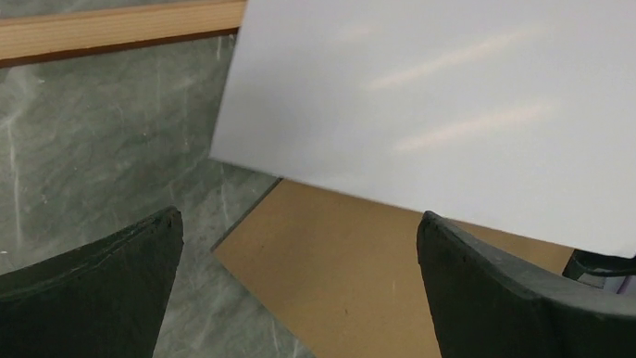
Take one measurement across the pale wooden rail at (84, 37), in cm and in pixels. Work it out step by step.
Actual size: about 2.0 cm
Opposite edges: (82, 12), (86, 52)
Size in the image = sqrt((86 - 82)^2 + (52 - 12)^2) = 40 px
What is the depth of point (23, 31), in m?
0.177
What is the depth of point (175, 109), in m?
0.230
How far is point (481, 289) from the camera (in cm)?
9.2
